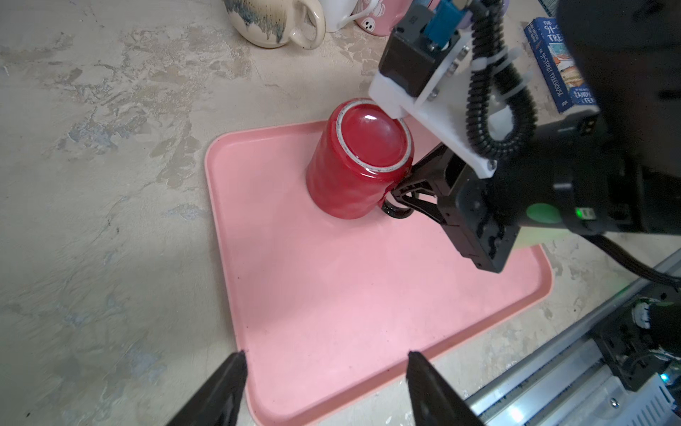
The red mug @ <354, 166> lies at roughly 19.8 cm from the camera.
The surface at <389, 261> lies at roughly 26.9 cm from the camera.
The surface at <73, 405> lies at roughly 17.9 cm from the camera.
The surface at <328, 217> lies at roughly 26.7 cm from the camera.
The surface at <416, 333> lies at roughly 25.2 cm from the camera.
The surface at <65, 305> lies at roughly 19.5 cm from the camera.
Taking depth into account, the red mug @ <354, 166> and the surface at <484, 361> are 25.4 cm apart.
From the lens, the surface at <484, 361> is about 26.3 cm away.
